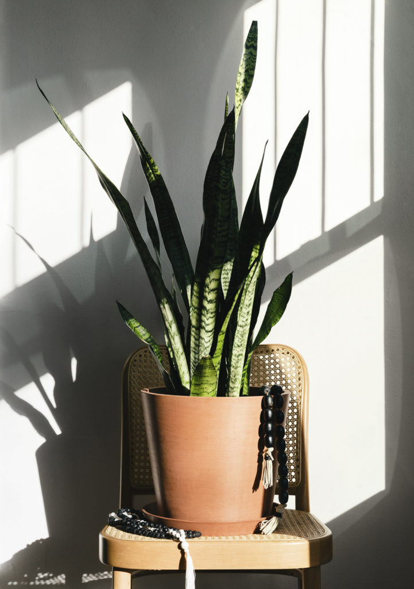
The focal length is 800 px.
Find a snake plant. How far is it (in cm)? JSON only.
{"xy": [217, 266], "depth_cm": 143.8}
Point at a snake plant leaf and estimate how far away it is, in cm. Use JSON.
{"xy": [142, 252], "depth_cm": 150.0}
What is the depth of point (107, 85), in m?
1.888
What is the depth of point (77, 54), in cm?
189.2
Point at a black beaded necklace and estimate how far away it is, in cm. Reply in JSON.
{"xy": [269, 435], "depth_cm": 143.7}
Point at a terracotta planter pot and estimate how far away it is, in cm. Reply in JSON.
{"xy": [208, 461], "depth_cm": 141.8}
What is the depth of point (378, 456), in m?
1.840
